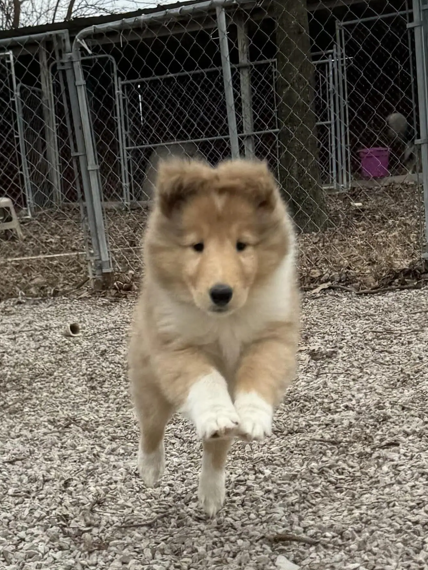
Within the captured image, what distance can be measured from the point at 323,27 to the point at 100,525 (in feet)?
20.7

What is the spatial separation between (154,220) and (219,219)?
30 cm

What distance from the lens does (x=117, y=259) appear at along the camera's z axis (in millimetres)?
6387

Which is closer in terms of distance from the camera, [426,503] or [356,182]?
[426,503]

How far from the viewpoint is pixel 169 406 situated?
2381mm

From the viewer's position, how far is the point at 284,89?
6214 millimetres

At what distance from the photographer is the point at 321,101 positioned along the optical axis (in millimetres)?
9758

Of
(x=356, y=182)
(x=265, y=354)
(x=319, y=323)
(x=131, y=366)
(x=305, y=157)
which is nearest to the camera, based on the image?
(x=265, y=354)

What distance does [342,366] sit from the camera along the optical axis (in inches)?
151

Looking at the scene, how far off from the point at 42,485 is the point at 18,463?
0.30 meters

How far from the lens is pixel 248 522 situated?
7.70ft

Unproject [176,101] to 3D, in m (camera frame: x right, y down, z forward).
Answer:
(-0.64, -3.15, 11.13)

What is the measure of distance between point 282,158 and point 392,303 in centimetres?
211

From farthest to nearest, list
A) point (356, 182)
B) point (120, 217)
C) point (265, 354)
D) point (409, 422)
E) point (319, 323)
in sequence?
point (356, 182), point (120, 217), point (319, 323), point (409, 422), point (265, 354)

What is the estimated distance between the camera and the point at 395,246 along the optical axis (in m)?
6.25

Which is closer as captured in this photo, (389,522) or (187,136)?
(389,522)

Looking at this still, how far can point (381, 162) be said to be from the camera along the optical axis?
35.1ft

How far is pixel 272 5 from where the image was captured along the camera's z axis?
22.0 ft

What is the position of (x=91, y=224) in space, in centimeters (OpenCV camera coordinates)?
(-103, -51, 548)

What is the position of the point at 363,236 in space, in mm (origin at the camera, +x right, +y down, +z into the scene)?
(1588, -518, 6873)

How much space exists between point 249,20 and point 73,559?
6.83m

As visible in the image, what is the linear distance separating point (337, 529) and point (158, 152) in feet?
27.6
